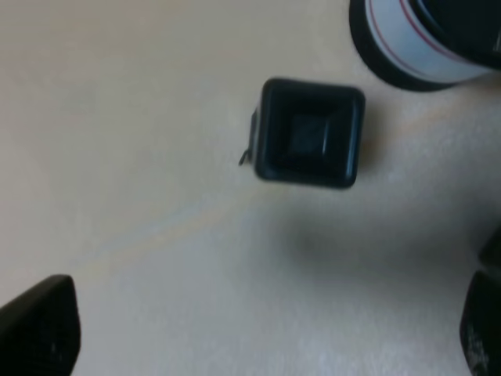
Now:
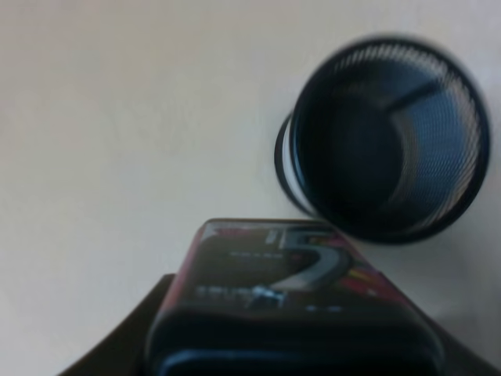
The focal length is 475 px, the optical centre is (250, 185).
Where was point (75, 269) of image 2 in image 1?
[123, 139]
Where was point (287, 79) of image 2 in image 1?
out of view
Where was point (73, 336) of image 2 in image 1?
[122, 213]
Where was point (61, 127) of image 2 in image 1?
out of view
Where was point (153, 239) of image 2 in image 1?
[208, 108]
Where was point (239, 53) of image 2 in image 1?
out of view
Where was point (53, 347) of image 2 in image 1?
[101, 224]
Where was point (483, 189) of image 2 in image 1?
out of view
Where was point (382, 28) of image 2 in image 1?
out of view
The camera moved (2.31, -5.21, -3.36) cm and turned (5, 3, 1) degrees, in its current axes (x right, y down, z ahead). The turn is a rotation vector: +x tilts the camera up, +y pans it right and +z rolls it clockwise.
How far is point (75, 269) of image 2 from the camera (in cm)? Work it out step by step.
Same point in image 1: (123, 139)
Lens distortion: small
With the camera's turn undone = (123, 139) rotated by (-5, -3, -1) degrees = (96, 183)
Disparity in y = 183 - 269 = -86 px
Pixels from centre = 183 - 185 = -2 px
Depth = (focal length × move down - pixels from centre × move ahead) / disparity = (475 × (-5.21) - (-2) × (-3.36)) / (-86) = (-2474.75 - 6.72) / (-86) = -2481.47 / (-86) = 28.9 cm
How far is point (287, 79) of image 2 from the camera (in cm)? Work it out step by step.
Same point in image 1: out of view, so can't triangulate
Depth by eye ≈ 30.2 cm
